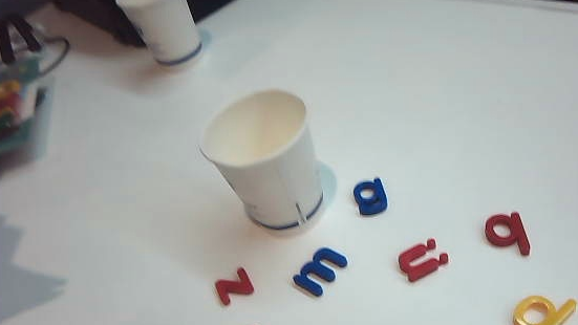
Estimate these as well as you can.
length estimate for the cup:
9.3 cm
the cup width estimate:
6.2 cm
